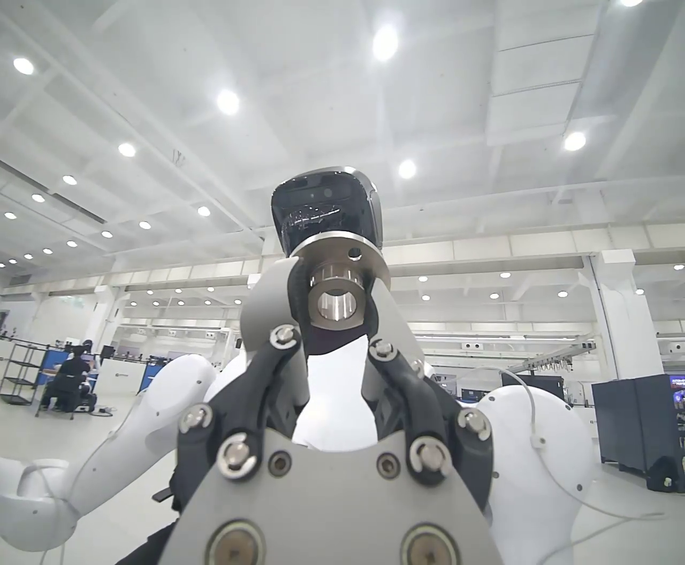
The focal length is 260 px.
> From where the camera is, is point (489, 80) the more distant one compared to the silver flanged metal hub @ (338, 283)? Format: JSON
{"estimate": true}
> I want the one farther from the camera, point (164, 421) or point (123, 24). Format: JSON
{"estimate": "point (123, 24)"}
> Say which is more distant from the camera: point (402, 260) or point (289, 94). Format: JSON
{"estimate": "point (402, 260)"}
> the depth at point (122, 216)? In feet, please. Format: JSON
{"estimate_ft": 19.1}
